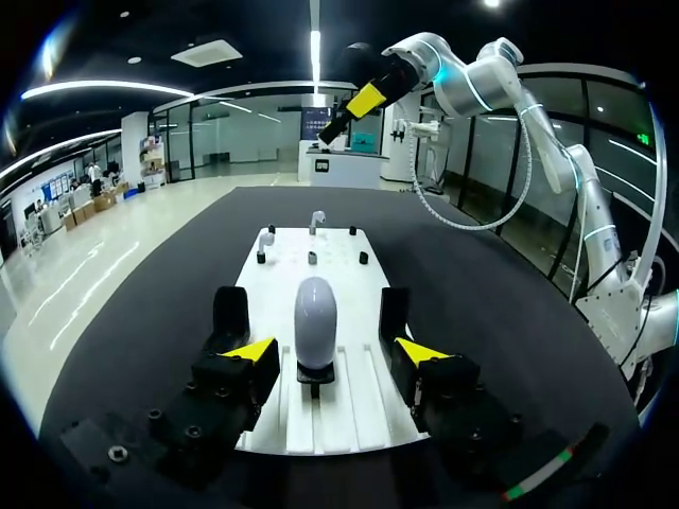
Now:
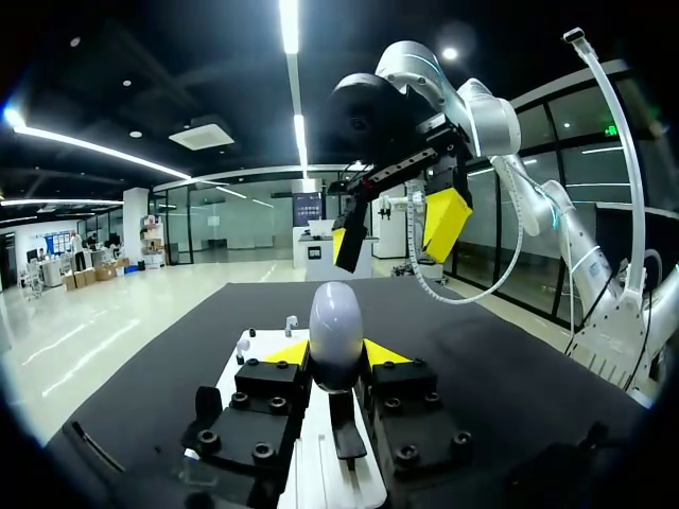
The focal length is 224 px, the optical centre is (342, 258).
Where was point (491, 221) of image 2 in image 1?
[505, 167]
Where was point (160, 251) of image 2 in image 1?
[161, 170]
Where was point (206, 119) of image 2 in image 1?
[213, 36]
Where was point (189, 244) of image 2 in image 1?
[190, 160]
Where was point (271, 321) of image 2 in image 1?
[290, 220]
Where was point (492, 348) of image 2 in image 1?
[516, 278]
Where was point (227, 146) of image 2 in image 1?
[234, 61]
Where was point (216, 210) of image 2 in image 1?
[220, 124]
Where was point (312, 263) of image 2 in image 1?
[318, 176]
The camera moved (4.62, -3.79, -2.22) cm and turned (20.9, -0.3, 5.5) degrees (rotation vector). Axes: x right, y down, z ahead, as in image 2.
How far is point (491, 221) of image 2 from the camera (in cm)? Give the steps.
Same point in image 1: (505, 167)
Lens distortion: too large to triangulate
Depth ≈ 239.8 cm
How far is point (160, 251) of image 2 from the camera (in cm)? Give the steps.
Same point in image 1: (161, 170)
Lens distortion: too large to triangulate
Depth ≈ 401.2 cm
